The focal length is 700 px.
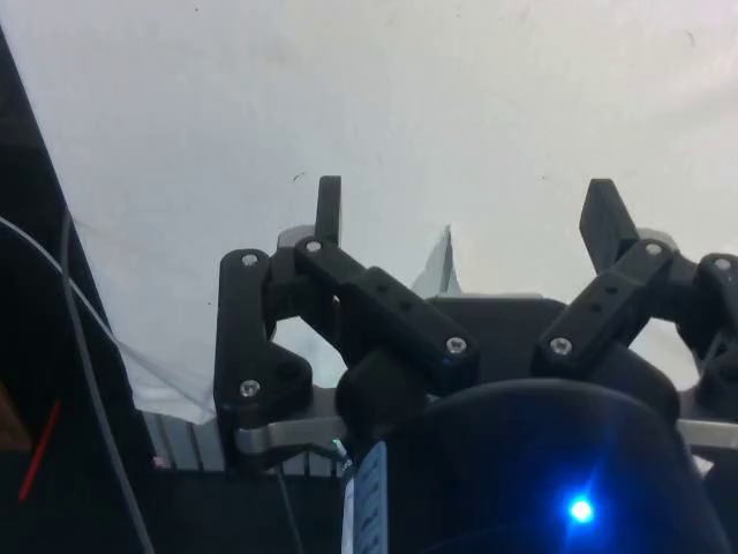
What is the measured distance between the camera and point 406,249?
28.26 inches

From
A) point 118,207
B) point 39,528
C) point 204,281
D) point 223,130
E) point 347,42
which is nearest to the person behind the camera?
point 347,42

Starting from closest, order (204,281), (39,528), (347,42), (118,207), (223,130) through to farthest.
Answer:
(347,42), (223,130), (118,207), (204,281), (39,528)

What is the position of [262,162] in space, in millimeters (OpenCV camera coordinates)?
(-101, -117, 646)

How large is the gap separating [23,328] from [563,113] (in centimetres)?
77.6

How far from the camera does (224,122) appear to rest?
61.6 cm

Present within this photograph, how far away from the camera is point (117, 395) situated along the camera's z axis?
3.122 feet

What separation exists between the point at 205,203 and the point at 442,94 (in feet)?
0.836

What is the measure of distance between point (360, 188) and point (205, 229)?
0.550ft

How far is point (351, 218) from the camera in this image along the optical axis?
690mm

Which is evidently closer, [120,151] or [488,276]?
[120,151]

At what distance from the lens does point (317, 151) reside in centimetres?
63.4

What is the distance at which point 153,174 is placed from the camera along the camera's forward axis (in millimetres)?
663

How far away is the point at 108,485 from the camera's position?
1084 mm

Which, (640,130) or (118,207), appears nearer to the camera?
(640,130)

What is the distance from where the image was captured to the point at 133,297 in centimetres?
79.2

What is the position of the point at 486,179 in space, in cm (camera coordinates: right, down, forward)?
(10.6, -10.1, 64.8)

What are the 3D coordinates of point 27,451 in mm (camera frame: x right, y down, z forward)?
(-536, 254, 1102)

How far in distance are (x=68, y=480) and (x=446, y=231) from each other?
0.751 m

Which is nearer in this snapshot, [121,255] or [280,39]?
[280,39]

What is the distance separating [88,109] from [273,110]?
162 mm

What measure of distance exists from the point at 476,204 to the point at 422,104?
0.398ft

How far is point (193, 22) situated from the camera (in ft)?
1.809
